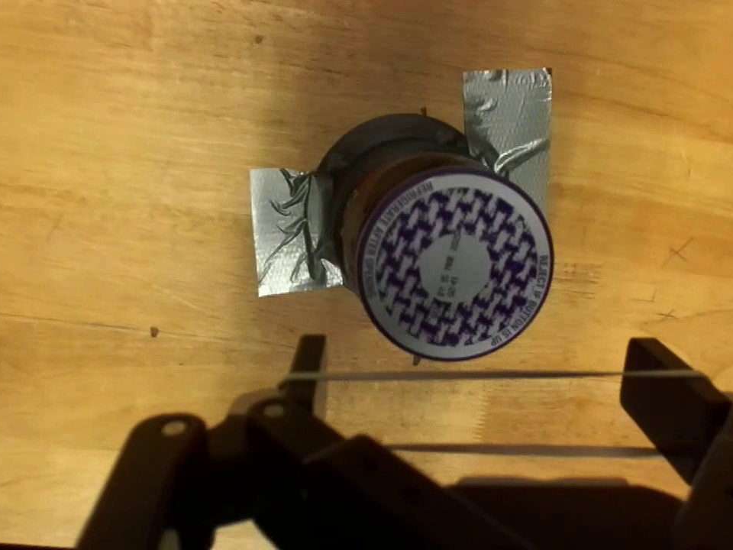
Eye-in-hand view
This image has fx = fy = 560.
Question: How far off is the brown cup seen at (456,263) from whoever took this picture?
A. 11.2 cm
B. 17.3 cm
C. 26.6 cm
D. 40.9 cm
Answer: B

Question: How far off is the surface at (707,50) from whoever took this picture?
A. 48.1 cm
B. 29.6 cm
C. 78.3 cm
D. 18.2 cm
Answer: B

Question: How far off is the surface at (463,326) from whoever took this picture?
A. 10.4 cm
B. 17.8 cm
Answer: B

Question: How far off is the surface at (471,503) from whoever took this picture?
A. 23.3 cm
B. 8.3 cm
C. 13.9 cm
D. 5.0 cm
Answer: B

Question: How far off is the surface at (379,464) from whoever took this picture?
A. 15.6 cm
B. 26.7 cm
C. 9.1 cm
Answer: C

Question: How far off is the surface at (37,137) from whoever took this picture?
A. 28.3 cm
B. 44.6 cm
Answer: A

